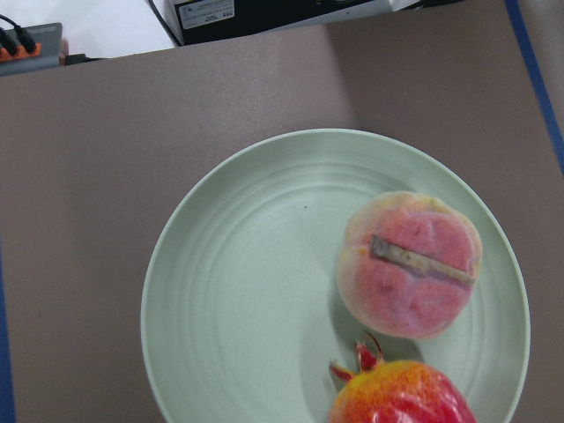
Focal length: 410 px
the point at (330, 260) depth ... 10.6 in
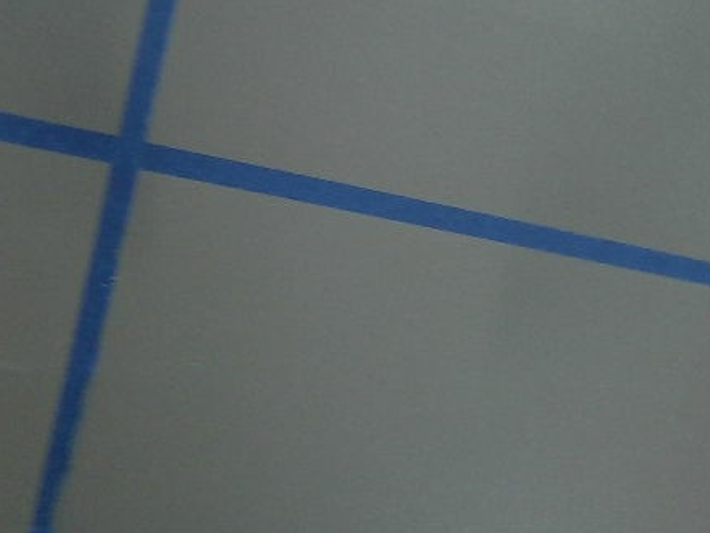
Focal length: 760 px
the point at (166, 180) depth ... 10.9 in
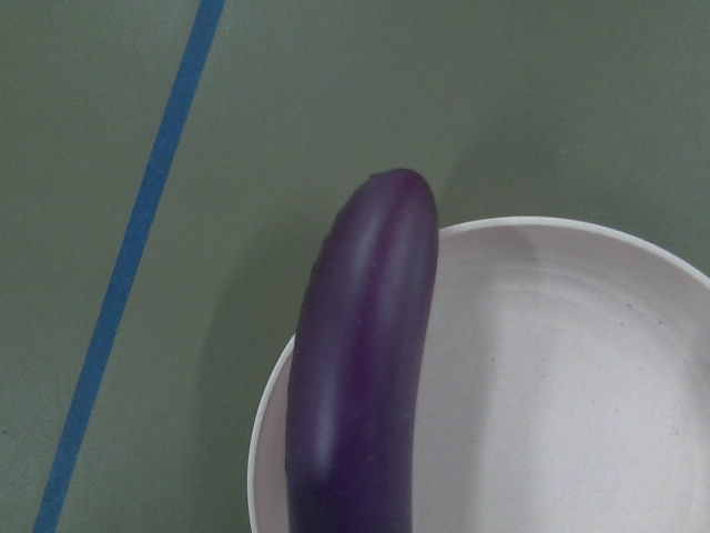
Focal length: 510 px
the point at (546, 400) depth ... 8.0 in
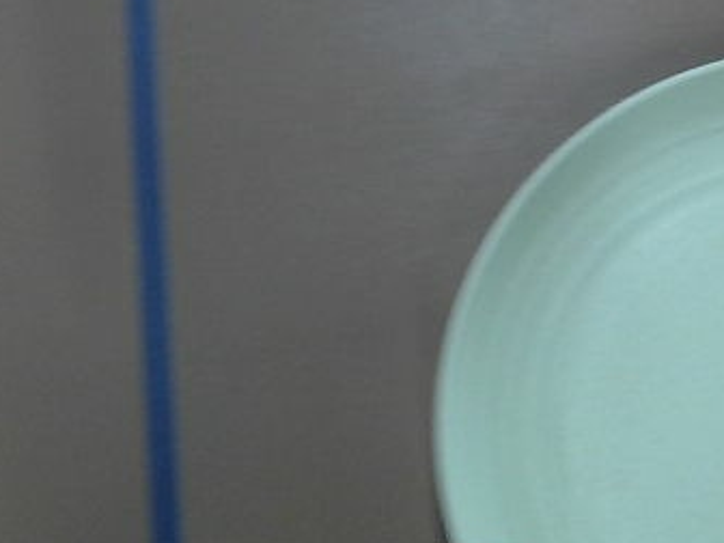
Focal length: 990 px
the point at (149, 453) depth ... 13.4 in
